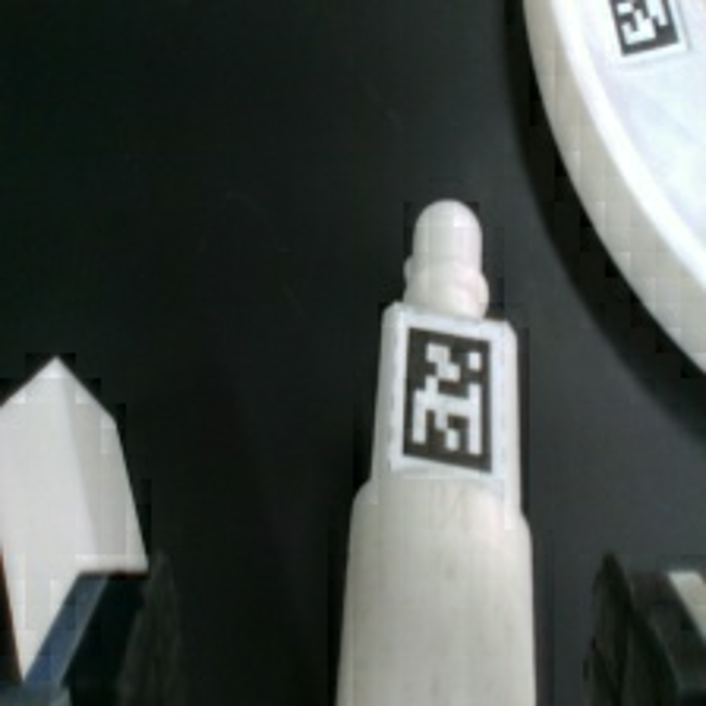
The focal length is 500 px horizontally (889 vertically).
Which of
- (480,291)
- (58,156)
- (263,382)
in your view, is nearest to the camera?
(480,291)

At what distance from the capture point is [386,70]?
0.18 meters

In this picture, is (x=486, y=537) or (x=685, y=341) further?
(x=685, y=341)

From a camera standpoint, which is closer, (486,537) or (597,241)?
(486,537)

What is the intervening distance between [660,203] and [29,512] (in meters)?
0.17

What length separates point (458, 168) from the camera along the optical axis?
0.17 metres

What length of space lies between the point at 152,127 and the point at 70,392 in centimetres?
7.3

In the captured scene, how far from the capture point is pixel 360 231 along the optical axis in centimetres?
16.4

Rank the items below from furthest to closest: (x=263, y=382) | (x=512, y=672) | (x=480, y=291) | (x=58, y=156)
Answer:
(x=58, y=156), (x=263, y=382), (x=480, y=291), (x=512, y=672)

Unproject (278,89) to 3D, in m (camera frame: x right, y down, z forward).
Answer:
(-0.028, -0.052, 0.179)

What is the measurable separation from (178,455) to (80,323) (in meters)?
0.04

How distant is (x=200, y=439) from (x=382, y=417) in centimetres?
6.6

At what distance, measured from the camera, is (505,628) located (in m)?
0.10

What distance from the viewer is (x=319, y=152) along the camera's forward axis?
172 mm

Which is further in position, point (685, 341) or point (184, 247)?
point (184, 247)

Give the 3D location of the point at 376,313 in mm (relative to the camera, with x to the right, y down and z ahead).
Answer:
(6, -6, 158)

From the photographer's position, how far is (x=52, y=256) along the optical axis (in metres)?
0.17

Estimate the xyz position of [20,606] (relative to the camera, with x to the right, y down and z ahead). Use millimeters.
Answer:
(-77, 33, 114)

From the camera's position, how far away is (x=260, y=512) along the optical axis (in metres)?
0.15

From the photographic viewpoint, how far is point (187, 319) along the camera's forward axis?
6.33 inches

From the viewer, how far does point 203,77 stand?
0.18m

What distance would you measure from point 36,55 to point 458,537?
18.7cm

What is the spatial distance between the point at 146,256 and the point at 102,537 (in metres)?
0.06
